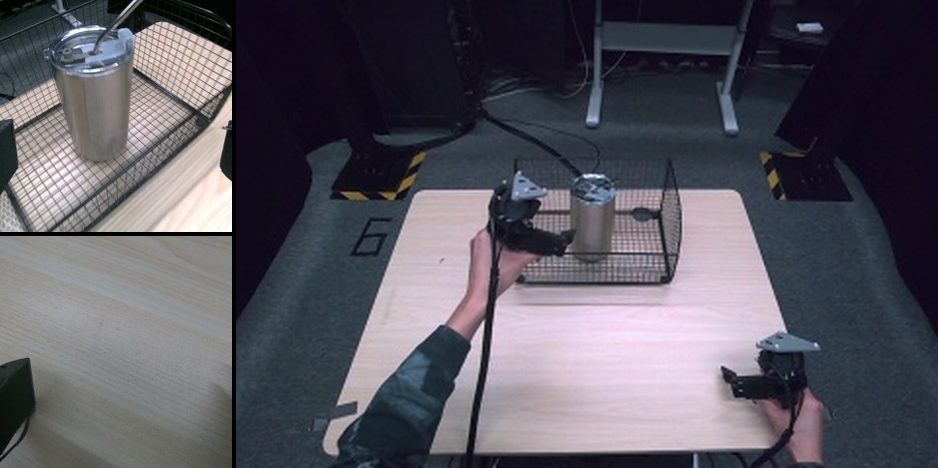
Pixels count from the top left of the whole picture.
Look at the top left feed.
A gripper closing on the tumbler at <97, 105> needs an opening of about 7.7 cm.
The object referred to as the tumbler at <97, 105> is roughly 17.7 cm long.
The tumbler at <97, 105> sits 21.7 cm from the camera.
